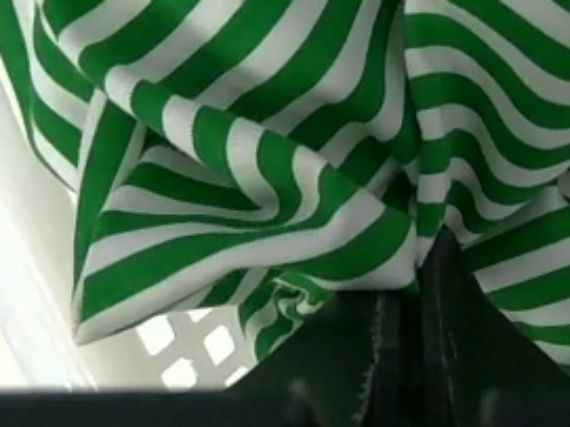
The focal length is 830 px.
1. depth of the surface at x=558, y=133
Roughly 107 mm.
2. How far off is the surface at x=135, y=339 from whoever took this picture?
It's roughly 170 mm from the lens.
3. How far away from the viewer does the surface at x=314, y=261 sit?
I'd estimate 109 mm.
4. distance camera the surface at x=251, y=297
Around 126 mm.
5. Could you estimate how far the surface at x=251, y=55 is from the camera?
Somewhere near 105 mm.
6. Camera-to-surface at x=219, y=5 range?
102 mm or so.
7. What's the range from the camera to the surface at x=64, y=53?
124 mm or so.
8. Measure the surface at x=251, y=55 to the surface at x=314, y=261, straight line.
28 mm
